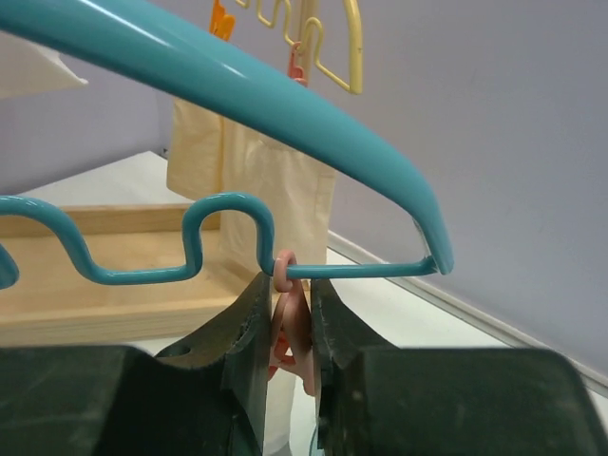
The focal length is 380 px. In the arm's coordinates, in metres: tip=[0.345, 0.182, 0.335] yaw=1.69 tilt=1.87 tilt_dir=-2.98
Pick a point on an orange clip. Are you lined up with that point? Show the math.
Orange clip: at (222, 23)
Where the gripper would land if lowered vertically: below the image
Gap right in the image ~ -0.091 m
Gap up in the image ~ 0.333 m
Image right, in the arm's axes = (cos(yaw), sin(yaw)) = (cos(1.69), sin(1.69)) = (-0.119, 0.993)
Image up, in the arm's axes = (-sin(yaw), cos(yaw)) = (-0.993, -0.119)
Move = gap right * image right + gap up * image up = -0.091 * (-0.119, 0.993) + 0.333 * (-0.993, -0.119) = (-0.320, -0.130) m
New position = tip + move = (0.345, 0.182) + (-0.320, -0.130) = (0.025, 0.052) m
Distance to move = sqrt((-0.320)**2 + (-0.130)**2) = 0.345 m
Lined up (within 0.02 m)? 0.345 >= 0.02, so no
